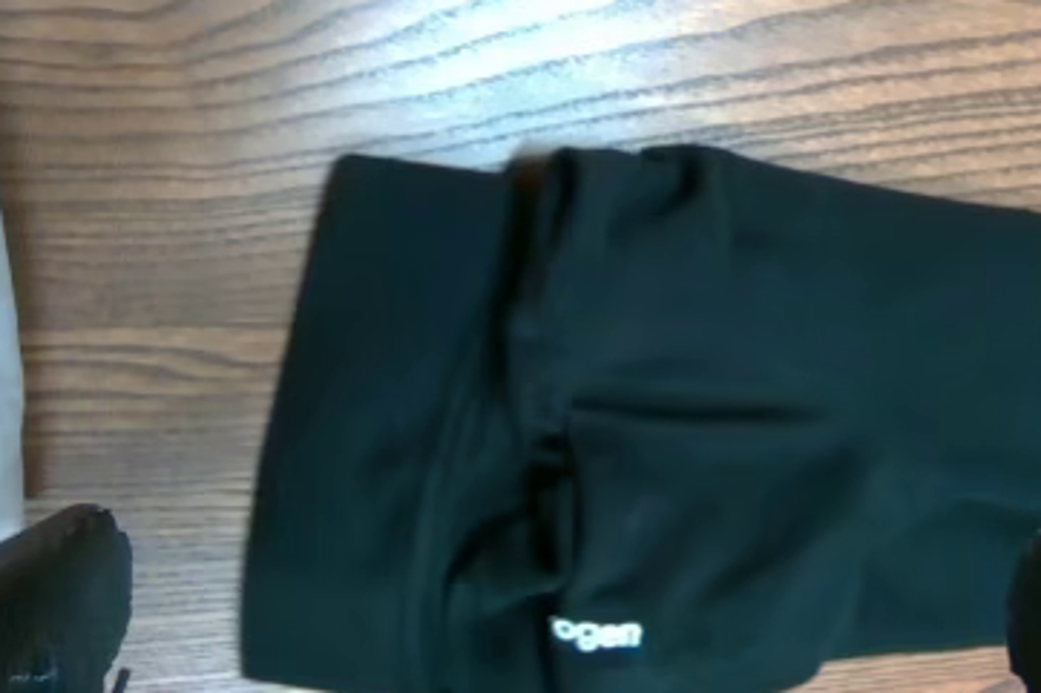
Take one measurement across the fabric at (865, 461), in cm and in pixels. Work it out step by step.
Actual size ≈ 18.4 cm
Opposite edges: (856, 184), (872, 650)
Size in pixels = √((872 - 856)² + (650 - 184)²) = 466 px
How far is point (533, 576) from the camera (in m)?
0.324
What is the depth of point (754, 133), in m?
0.340
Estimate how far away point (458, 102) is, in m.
0.311
